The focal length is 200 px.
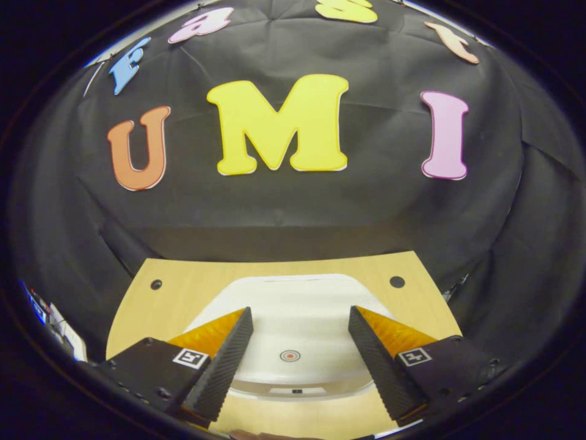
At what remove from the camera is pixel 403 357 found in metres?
0.056

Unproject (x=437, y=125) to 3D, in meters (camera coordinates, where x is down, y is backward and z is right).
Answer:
(-0.289, -0.348, 0.370)

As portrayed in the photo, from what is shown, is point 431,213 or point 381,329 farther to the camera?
point 431,213

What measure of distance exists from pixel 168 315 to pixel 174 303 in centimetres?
5.8

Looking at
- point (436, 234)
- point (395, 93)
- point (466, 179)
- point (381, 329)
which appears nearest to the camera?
point (381, 329)

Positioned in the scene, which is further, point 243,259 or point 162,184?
point 243,259

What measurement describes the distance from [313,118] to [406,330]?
478 mm

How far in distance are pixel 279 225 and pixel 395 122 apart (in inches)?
18.13

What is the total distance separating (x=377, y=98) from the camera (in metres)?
0.357

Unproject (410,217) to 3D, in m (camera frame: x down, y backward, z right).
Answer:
(-0.013, -0.536, 0.366)

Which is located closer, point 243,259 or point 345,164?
point 345,164

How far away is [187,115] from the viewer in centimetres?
40.5

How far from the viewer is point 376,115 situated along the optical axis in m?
0.385

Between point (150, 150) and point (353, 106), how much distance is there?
1.934 feet

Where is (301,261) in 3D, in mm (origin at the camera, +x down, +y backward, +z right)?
(167, -677, 28)

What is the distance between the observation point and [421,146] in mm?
398

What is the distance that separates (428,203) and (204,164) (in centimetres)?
67.1

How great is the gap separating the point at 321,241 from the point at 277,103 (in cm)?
46.9

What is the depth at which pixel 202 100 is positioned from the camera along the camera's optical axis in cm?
38.4

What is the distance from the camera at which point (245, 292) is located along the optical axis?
247 millimetres

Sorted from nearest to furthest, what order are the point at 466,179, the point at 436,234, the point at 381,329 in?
the point at 381,329
the point at 466,179
the point at 436,234

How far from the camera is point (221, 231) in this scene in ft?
1.982

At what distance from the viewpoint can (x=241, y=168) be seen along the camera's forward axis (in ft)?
1.635
